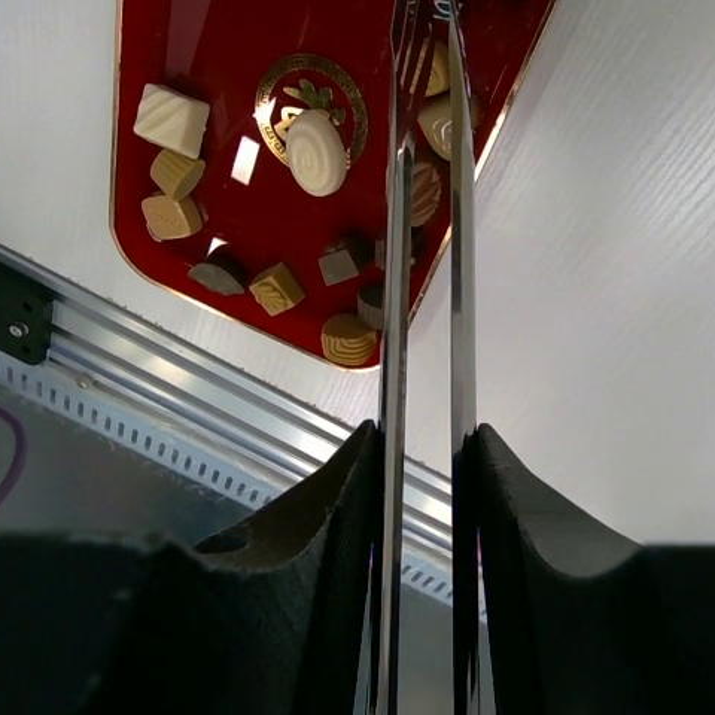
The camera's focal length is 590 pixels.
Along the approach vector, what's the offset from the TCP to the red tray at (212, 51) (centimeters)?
approx. 18.9 cm
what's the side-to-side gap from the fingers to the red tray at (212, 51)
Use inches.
left 3.9 in
